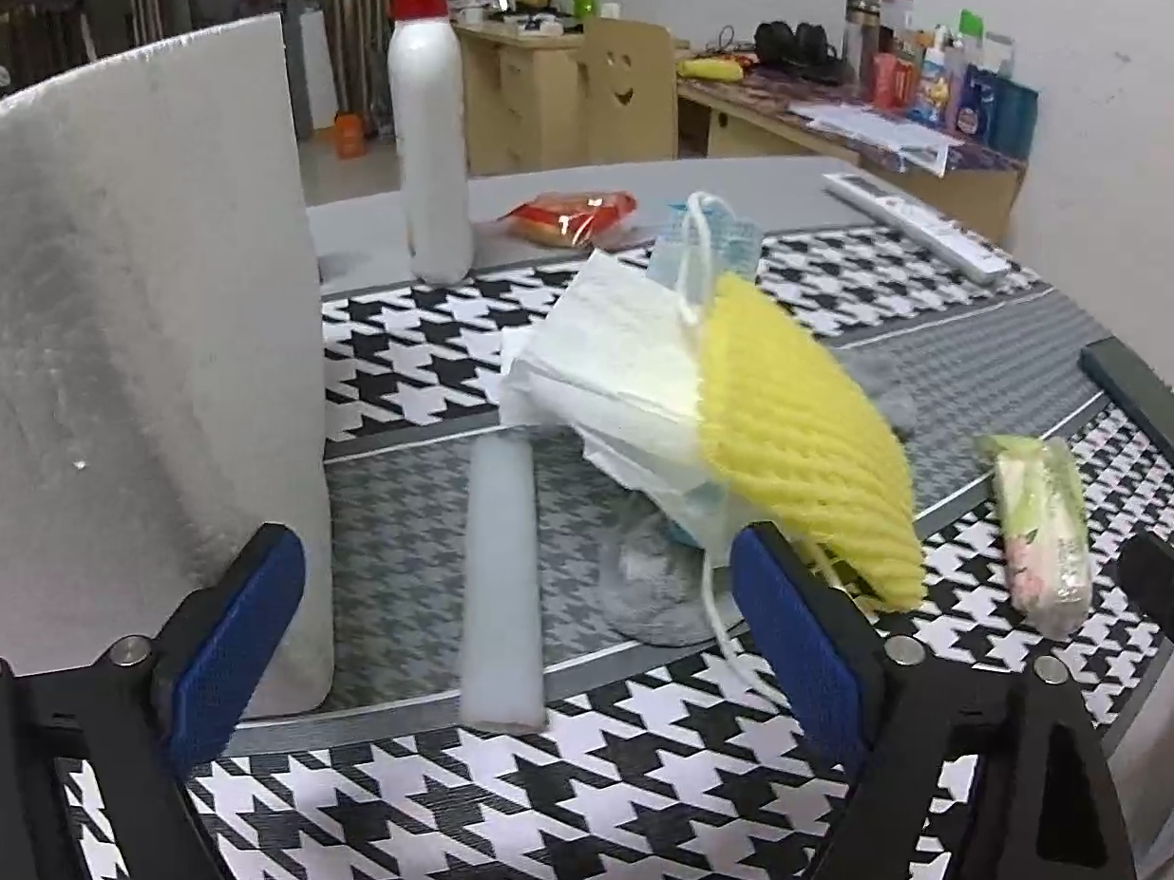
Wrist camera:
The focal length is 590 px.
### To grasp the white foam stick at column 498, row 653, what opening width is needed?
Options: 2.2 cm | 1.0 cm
2.2 cm

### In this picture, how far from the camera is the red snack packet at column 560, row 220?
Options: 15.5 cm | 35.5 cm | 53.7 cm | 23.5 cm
35.5 cm

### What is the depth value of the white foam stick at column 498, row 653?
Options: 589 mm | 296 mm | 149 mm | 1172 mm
149 mm

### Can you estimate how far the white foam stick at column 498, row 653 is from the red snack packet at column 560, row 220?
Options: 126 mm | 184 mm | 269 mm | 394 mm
269 mm

